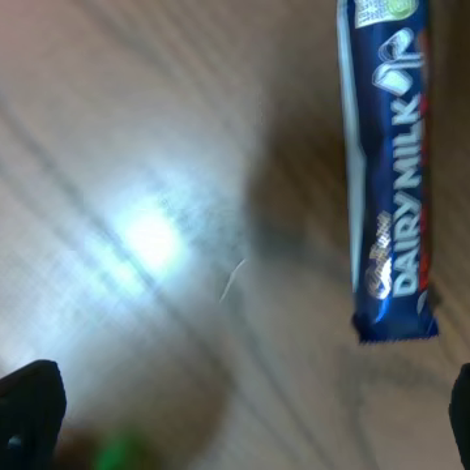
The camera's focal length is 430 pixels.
Compared with the jaws, the blue snack bar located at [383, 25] is off to the right.
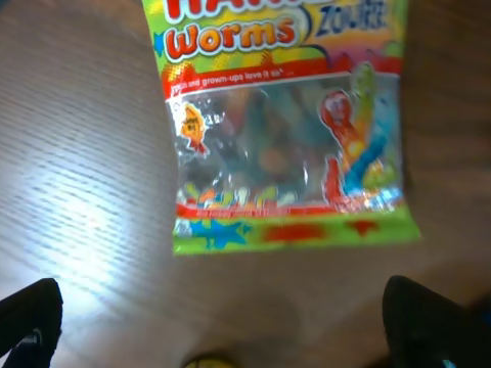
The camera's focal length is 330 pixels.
Compared with the jaws, the Haribo bag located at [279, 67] is off to the right.
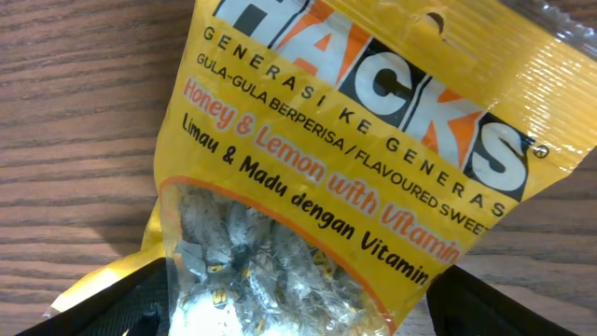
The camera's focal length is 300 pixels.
Compared with the jaws, the bag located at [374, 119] is off to the right.
